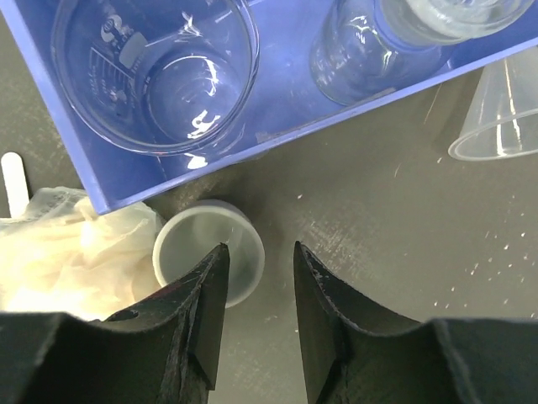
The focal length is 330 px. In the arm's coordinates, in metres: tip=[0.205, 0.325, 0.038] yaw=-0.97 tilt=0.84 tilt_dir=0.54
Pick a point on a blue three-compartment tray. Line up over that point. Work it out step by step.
Blue three-compartment tray: pixel (287, 108)
Going straight down, the gripper lands at: (258, 241)
Gap right in the image: about 0.014 m
Gap up in the image: about 0.068 m
Image right, in the arm's axes = (cos(yaw), sin(yaw)) = (cos(-0.97), sin(-0.97)) = (0.565, -0.825)
Image up, in the arm's axes = (-sin(yaw), cos(yaw)) = (0.825, 0.565)
Move = gap right * image right + gap up * image up = 0.014 * (0.565, -0.825) + 0.068 * (0.825, 0.565) = (0.064, 0.027) m
Goal = tip + move = (0.205, 0.325) + (0.064, 0.027) = (0.269, 0.352) m
Length of the move = sqrt(0.064^2 + 0.027^2) = 0.069 m
Lined up to begin with (within 0.02 m)? 0.069 >= 0.02, so no
